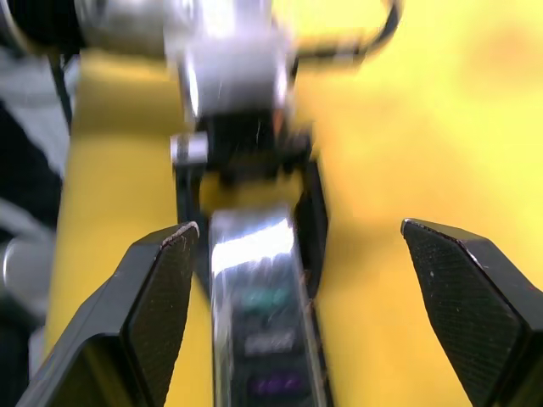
<question>Distance from the spot at [279, 52] to the covered box located at [259, 306] in cm?</question>
<answer>9.6 centimeters</answer>
<question>Tell me the distance from the viewpoint to the covered box located at [259, 306]. [cm]</question>
<answer>12.9 centimeters</answer>
<question>Estimate how far from the lens the spot at [188, 216] is. [cm]</question>
<answer>17.5 centimeters</answer>
